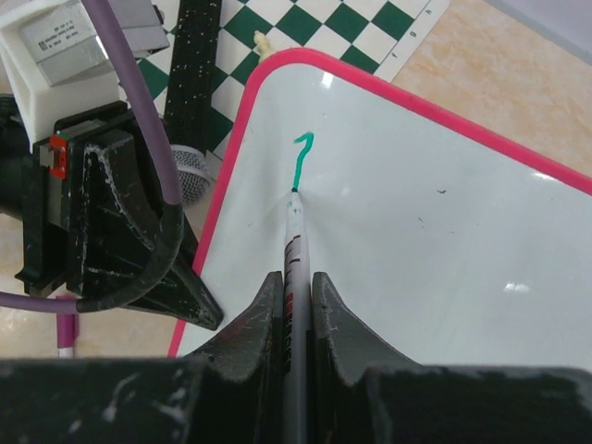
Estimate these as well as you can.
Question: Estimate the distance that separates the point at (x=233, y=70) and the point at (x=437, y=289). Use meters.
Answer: It's about 0.30 m.

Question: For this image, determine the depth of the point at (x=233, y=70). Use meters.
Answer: Roughly 0.40 m from the viewpoint.

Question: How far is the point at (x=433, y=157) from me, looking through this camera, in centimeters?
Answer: I'd say 17 cm.

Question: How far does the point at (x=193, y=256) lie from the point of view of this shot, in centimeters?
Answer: The depth is 24 cm.

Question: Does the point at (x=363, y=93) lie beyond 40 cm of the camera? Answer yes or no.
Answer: No

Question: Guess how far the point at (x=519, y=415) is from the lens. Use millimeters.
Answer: I'd say 30 mm.

